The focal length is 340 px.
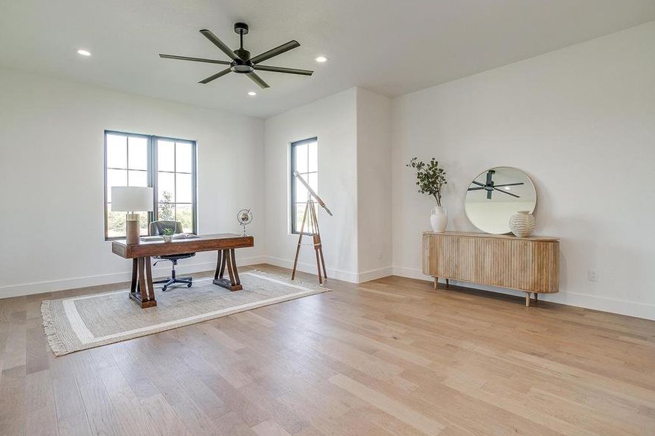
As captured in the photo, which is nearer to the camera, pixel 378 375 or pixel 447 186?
pixel 378 375

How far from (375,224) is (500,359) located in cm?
289

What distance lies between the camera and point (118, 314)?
3400 millimetres

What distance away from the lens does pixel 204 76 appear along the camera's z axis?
14.3ft

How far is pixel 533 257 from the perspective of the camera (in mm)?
3451

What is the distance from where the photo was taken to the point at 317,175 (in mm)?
5497

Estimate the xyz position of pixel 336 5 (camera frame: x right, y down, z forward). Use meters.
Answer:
(0.08, -1.78, 2.81)

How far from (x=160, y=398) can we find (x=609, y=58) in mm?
4793

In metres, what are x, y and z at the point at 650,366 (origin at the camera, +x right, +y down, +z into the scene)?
(2.14, 0.99, 2.22)

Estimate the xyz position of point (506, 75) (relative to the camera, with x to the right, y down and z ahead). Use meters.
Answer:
(2.17, -1.73, 4.05)

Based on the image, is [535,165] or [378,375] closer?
[378,375]

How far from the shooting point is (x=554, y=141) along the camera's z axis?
3.70m

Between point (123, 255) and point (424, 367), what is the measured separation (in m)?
3.17

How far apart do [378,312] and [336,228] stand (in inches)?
74.5

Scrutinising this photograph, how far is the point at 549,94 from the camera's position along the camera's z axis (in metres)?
3.72

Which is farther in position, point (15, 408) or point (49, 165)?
point (49, 165)

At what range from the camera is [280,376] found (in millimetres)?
2152

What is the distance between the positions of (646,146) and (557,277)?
1.48m

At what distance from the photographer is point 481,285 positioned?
4.31m

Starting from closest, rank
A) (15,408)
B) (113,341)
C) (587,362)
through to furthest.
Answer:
1. (15,408)
2. (587,362)
3. (113,341)

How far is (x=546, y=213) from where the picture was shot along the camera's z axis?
3.77 m

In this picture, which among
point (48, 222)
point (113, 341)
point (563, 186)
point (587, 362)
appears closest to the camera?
point (587, 362)

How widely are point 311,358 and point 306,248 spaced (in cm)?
331
